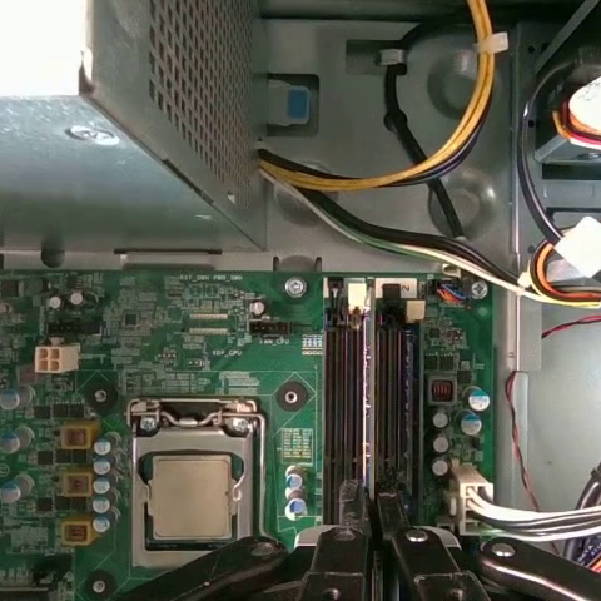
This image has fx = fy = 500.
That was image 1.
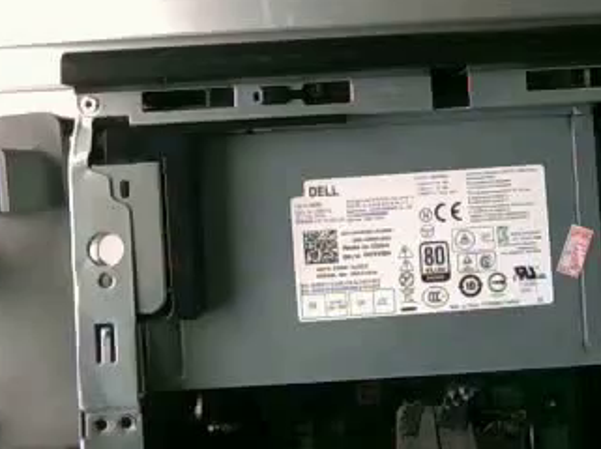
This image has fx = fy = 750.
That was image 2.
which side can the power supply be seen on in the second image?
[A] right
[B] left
[A]
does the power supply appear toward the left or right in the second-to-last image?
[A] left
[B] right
[A]
